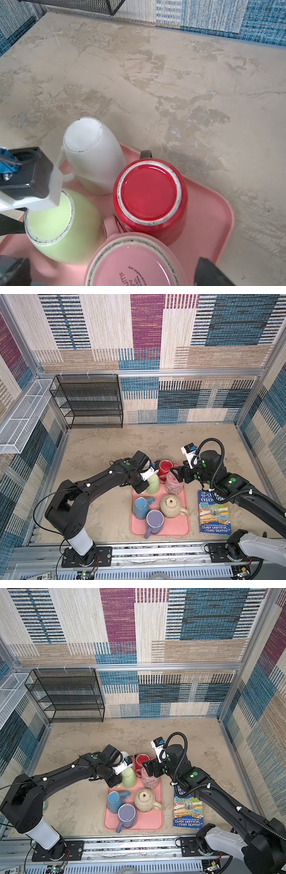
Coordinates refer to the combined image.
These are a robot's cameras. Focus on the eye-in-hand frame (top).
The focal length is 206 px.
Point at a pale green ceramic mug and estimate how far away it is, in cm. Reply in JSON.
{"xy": [65, 229], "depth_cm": 21.1}
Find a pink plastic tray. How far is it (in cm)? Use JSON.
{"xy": [210, 216], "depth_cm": 27.6}
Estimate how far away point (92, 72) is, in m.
0.48
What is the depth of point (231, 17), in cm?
43.0
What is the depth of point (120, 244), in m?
0.18
